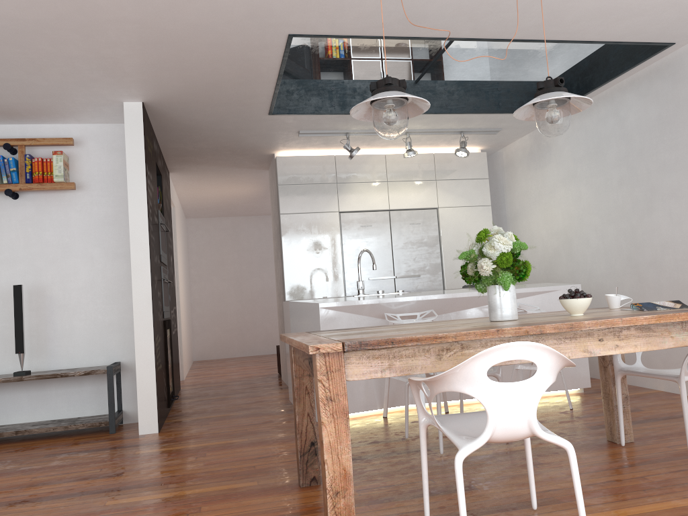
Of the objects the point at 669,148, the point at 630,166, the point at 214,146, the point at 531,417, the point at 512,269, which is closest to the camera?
the point at 531,417

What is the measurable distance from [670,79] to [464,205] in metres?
2.63

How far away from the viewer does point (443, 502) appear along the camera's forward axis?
8.29ft

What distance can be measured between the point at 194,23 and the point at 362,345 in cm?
225

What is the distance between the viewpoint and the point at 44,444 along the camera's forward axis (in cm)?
429

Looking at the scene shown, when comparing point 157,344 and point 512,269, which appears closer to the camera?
point 512,269

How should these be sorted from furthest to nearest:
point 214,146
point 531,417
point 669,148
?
1. point 214,146
2. point 669,148
3. point 531,417

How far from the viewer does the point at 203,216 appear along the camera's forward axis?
10468mm

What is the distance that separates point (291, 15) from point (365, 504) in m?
2.59

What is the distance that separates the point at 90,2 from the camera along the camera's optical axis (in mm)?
3078

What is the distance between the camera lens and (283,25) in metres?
3.49

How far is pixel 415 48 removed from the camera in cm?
467

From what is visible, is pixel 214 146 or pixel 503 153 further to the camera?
pixel 503 153

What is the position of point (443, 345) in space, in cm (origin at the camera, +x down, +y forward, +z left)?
(33, 226, -38)

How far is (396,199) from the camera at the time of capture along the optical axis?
653cm

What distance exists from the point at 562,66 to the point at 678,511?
13.5ft

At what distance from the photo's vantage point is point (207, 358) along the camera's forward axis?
1043cm

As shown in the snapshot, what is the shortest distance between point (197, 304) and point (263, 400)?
17.3 feet

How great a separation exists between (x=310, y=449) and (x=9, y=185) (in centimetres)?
342

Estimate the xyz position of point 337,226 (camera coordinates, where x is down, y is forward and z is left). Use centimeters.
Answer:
(-34, 637, 7)

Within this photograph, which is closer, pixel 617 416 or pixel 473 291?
pixel 617 416

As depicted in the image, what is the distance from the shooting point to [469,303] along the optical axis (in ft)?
15.1

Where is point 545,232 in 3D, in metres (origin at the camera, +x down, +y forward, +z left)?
(-0.27, 6.15, -2.08)
